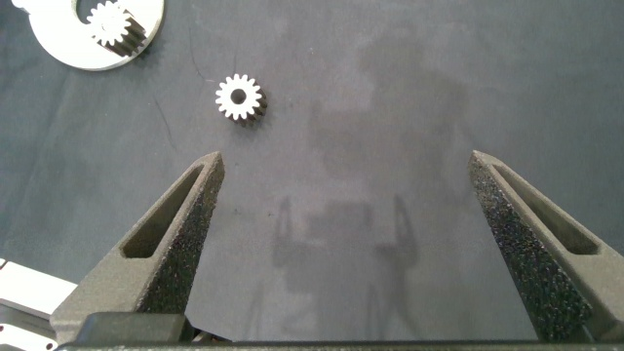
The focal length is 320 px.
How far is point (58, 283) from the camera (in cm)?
31.1
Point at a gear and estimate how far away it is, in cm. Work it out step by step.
Position in the image: (241, 101)
Endpoints: (226, 80), (255, 120)
Size in pixels = √((255 − 226)² + (120 − 80)²) = 49 px
Physical size ≈ 4.3 cm
Distance = focal length × physical size ÷ size in pixels = 320 × 4.3 ÷ 49 = 28.1 cm
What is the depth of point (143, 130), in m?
0.315
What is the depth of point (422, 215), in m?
0.290
